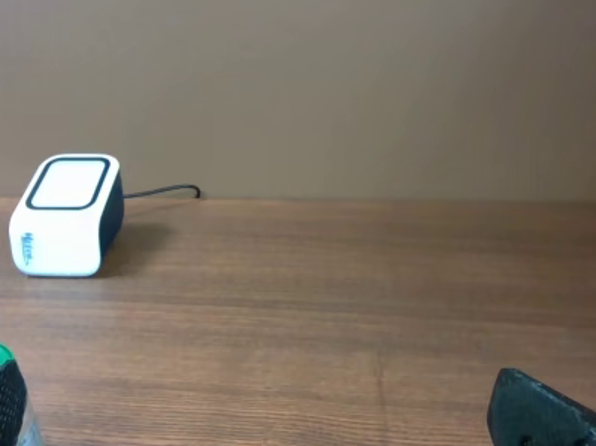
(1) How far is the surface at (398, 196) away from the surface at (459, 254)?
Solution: about 14.2cm
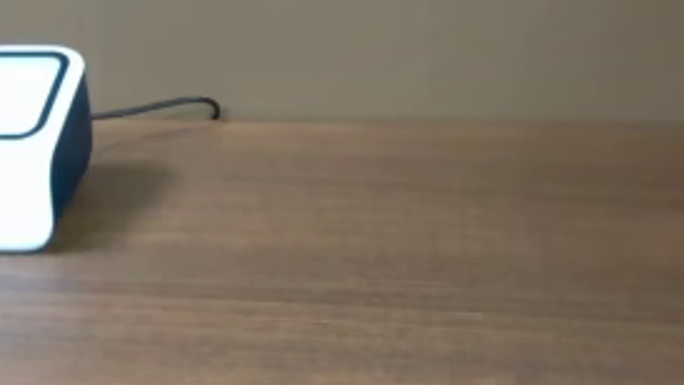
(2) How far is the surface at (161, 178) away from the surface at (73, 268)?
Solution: about 11.3cm
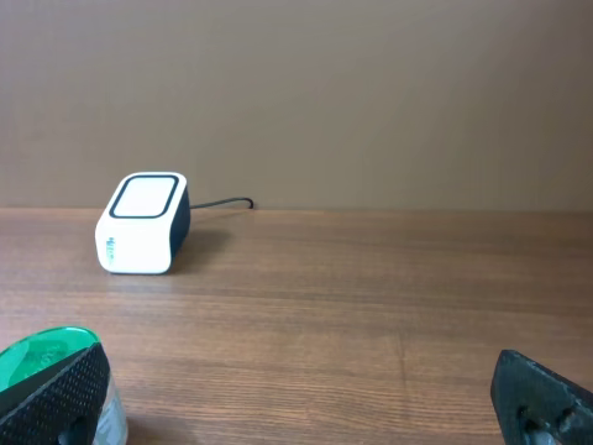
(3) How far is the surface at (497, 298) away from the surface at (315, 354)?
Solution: about 21.0cm
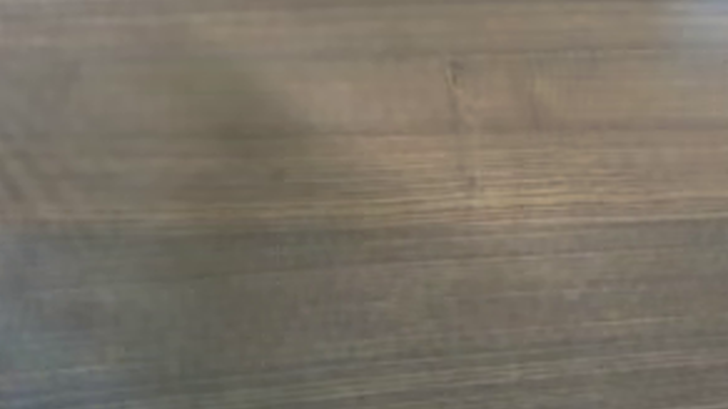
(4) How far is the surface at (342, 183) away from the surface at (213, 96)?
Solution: about 7.5cm
